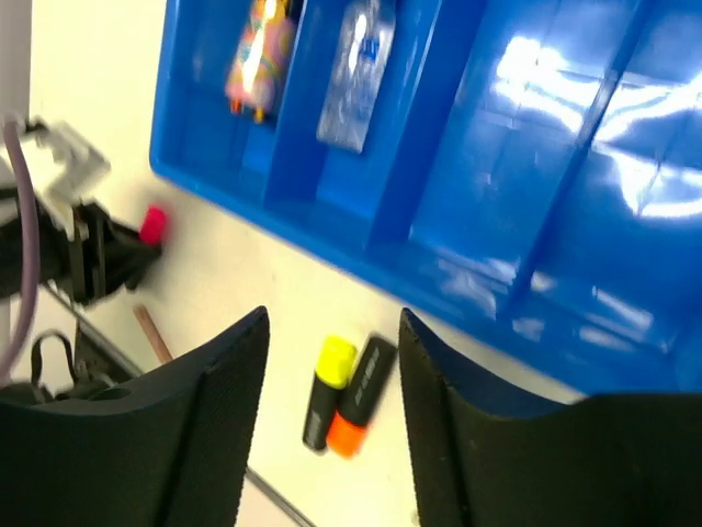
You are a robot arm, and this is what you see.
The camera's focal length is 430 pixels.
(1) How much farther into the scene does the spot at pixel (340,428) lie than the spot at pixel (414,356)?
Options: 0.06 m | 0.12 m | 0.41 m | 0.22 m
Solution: 0.22 m
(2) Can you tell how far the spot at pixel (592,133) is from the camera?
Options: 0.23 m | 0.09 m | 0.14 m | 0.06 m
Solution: 0.23 m
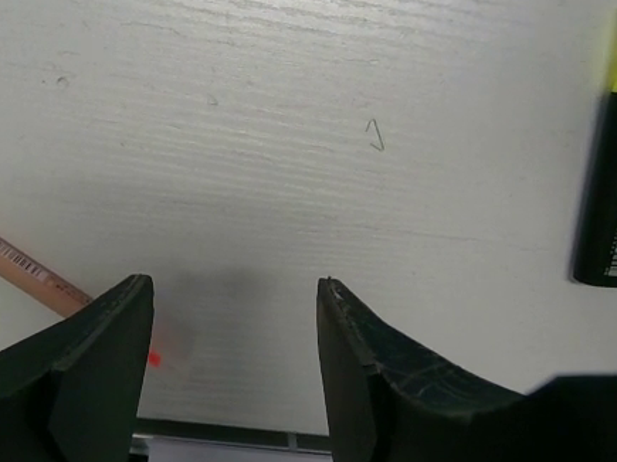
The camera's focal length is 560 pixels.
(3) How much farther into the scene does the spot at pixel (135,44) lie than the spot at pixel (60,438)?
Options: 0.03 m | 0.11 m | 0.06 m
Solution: 0.11 m
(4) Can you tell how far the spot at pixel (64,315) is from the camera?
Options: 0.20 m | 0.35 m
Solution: 0.20 m
